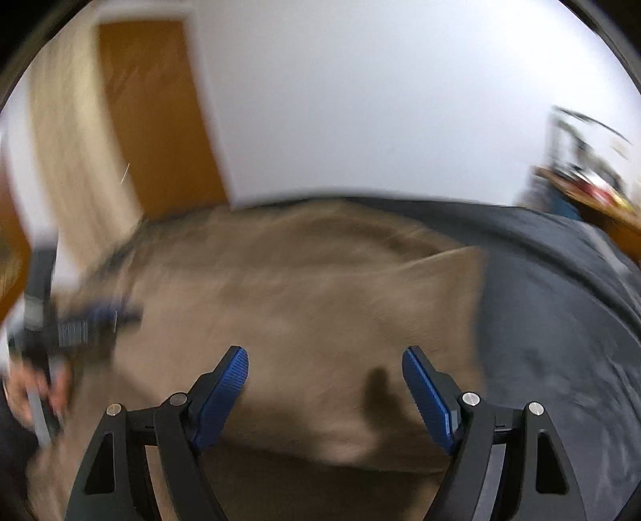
Q: Is the gap between the camera and the wooden door located at 156,116 smaller than 700 mm? True or false?
A: False
